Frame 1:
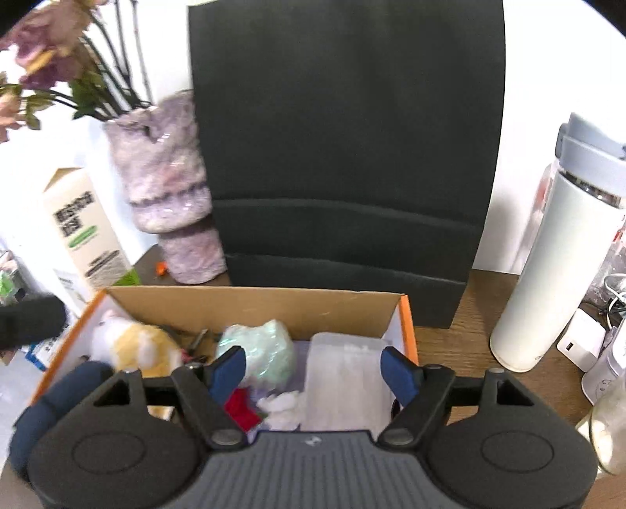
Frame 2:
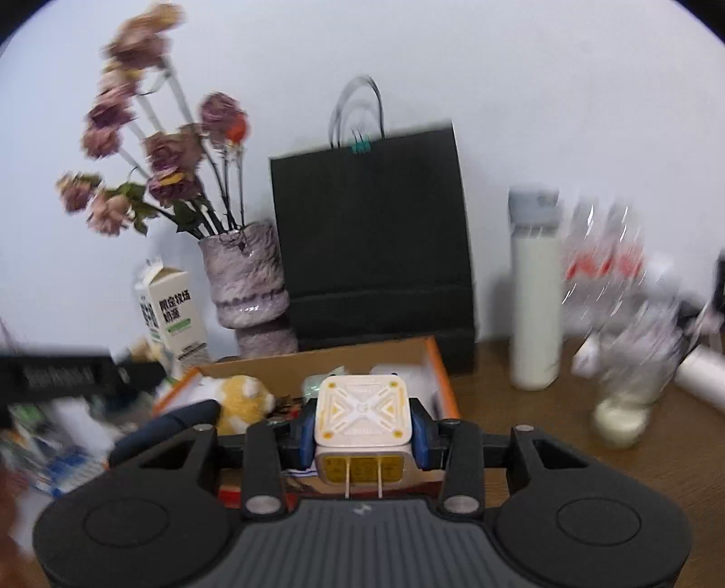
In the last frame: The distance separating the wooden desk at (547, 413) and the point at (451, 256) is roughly 22.2 centimetres.
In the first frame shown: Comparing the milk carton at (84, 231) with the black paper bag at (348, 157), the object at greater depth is the milk carton.
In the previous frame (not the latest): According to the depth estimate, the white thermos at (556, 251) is 16.1 centimetres from the camera.
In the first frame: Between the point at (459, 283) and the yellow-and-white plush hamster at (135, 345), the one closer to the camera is the yellow-and-white plush hamster at (135, 345).
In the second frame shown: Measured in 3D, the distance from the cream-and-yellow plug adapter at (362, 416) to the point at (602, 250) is 49.7 centimetres.
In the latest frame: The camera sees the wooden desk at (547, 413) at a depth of 33.0 centimetres.
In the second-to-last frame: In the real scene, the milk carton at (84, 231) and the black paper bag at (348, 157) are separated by 30.0 centimetres, point to point.
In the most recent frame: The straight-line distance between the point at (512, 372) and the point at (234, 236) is 41.8 centimetres.
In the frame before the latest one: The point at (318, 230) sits 26.7 centimetres from the camera.
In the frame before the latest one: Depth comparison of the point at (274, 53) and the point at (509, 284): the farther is the point at (509, 284).
